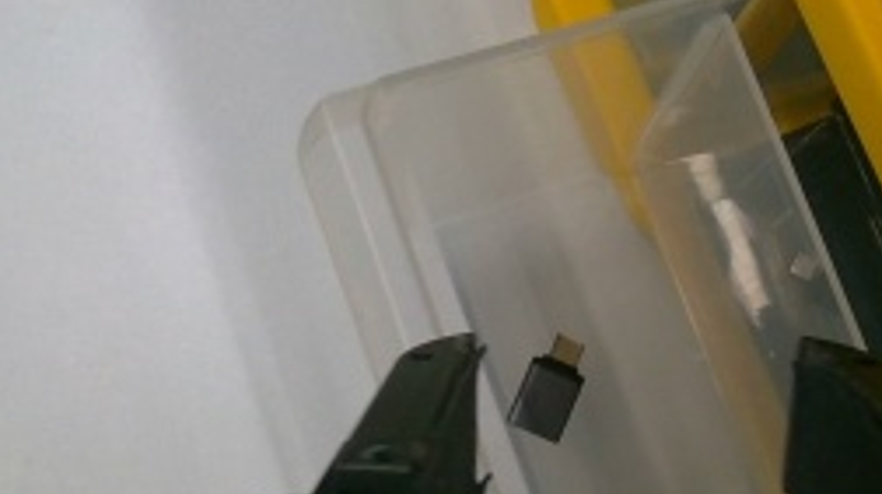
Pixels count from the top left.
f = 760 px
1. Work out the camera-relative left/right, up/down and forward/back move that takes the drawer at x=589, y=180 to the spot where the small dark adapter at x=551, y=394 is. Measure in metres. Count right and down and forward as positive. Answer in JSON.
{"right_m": -0.01, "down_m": 0.06, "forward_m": -0.04}
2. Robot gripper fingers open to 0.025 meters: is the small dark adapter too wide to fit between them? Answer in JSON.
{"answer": false}
